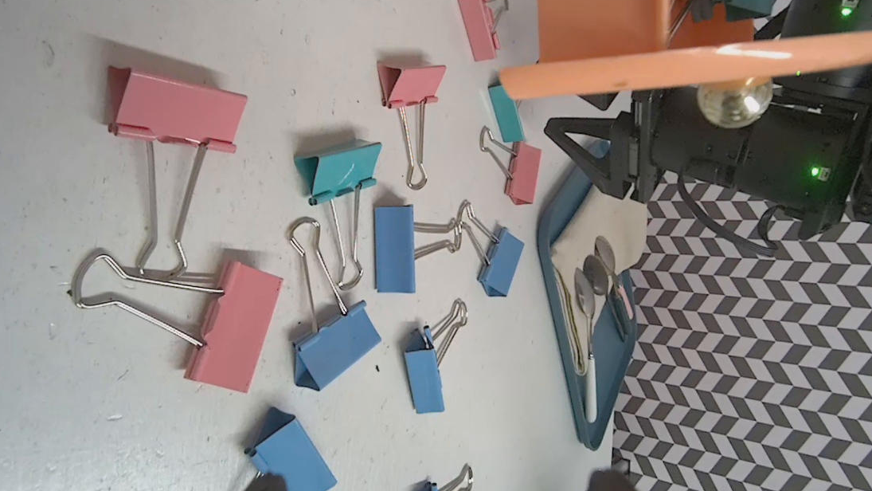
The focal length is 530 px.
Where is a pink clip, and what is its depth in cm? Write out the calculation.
Position in the image: (173, 112)
Endpoints: (167, 143), (178, 82)
Apparent size = √((178 − 167)² + (143 − 82)²) = 62 px
Physical size ≈ 2.5 cm
Distance from the camera = focal length × physical size / apparent size = 530 × 2.5 / 62 = 21.4 cm
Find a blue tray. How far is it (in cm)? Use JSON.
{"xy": [614, 335], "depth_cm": 73.0}
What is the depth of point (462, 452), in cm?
43.2
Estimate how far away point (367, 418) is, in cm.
34.3
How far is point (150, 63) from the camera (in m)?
0.230
